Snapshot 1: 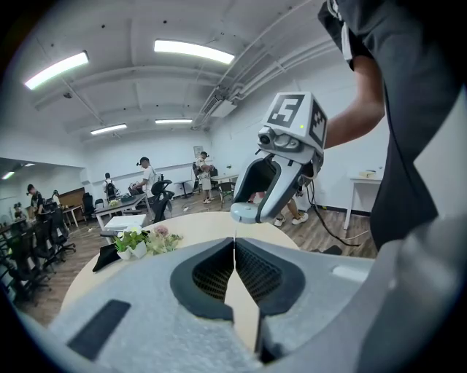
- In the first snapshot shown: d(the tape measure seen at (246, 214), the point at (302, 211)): 2.50 metres
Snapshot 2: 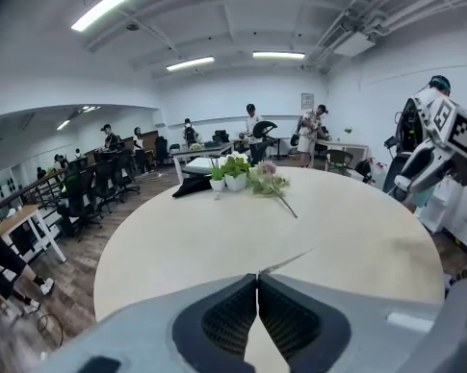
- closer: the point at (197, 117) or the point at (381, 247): The point at (381, 247)
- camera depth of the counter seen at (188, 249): 0.30 metres
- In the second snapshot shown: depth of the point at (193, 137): 4.42 metres
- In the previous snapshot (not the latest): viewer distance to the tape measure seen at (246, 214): 0.15 metres
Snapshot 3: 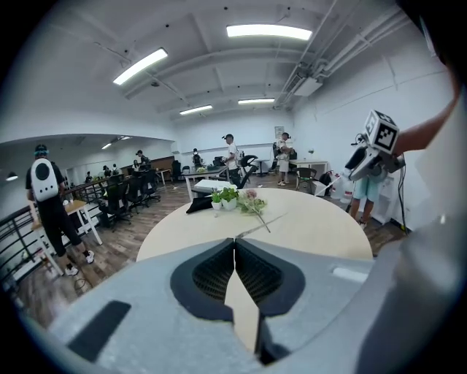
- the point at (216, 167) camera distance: 2.83 metres
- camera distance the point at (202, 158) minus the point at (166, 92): 2.62 metres
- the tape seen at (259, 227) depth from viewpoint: 0.44 metres
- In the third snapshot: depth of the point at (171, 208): 2.43 metres
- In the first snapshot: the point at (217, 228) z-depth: 0.56 metres
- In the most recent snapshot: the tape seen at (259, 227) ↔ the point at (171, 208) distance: 2.61 metres
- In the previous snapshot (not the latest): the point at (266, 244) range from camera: 0.28 metres
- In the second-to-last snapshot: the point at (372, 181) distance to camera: 1.91 metres
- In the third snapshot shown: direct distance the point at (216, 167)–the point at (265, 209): 2.40 metres
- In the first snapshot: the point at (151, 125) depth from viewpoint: 3.49 metres
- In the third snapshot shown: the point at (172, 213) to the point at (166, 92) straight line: 4.18 metres
